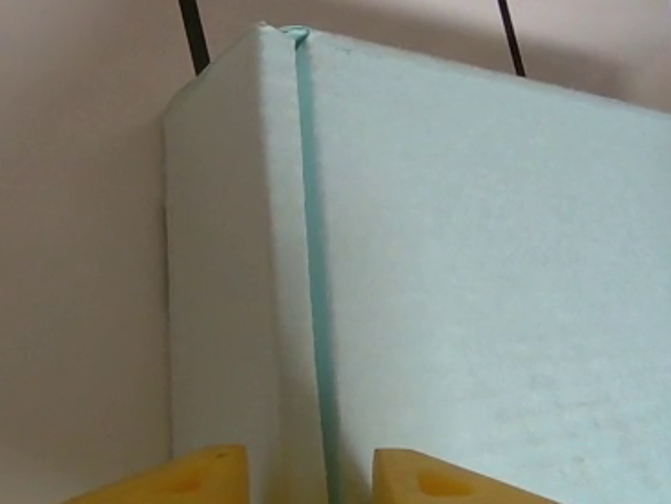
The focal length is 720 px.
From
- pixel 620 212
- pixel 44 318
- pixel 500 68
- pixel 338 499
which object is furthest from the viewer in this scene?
pixel 500 68

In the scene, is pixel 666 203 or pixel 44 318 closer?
pixel 44 318

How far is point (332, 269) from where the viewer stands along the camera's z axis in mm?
102

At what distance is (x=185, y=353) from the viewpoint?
120 millimetres

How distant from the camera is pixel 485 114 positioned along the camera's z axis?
0.418 feet

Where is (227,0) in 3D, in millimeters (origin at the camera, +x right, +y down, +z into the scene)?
(-22, -52, 145)

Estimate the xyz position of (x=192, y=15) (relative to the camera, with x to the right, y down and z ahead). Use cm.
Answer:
(-2.8, -4.7, 14.0)

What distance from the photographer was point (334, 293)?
10.1 centimetres

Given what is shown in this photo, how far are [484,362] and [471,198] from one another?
2.7 cm

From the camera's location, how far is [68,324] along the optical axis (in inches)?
4.62

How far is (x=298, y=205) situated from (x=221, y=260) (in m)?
0.017

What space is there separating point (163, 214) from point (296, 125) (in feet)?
0.127

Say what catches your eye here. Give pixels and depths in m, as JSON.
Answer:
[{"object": "box", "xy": [538, 325], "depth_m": 0.126}]

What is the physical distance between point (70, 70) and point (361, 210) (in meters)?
0.059

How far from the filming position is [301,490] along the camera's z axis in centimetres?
9.2

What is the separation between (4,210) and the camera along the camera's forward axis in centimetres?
11.4

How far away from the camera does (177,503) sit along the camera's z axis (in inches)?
2.95

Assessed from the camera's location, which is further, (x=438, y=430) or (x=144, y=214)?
(x=144, y=214)
